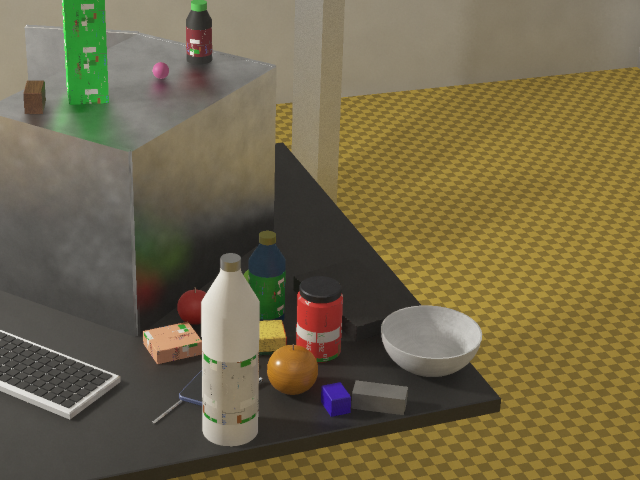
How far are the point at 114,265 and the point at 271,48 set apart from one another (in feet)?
10.238

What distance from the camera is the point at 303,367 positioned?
232.6 cm

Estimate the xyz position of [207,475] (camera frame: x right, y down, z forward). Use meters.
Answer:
(-0.276, 0.577, 3.516)

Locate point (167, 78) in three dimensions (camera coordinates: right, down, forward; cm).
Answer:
(-28.0, -29.6, 263.2)

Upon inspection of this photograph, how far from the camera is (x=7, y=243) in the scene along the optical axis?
2577mm

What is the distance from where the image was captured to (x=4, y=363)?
7.855 ft

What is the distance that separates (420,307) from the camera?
2.503 meters

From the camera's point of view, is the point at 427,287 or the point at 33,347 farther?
the point at 427,287

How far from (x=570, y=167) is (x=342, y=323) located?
2788 mm

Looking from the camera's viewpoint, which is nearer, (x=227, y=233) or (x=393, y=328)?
(x=393, y=328)

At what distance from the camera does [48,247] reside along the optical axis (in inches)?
99.52

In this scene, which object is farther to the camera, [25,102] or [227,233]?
[227,233]

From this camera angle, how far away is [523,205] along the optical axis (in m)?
4.881

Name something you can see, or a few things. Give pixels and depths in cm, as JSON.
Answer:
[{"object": "block", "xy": [379, 397], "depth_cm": 231.8}, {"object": "box", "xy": [172, 342], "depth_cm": 244.9}]

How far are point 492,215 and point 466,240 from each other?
211 mm

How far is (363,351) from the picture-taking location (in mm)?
2491

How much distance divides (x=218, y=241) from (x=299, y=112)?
2.022 metres

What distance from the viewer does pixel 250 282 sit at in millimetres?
2529
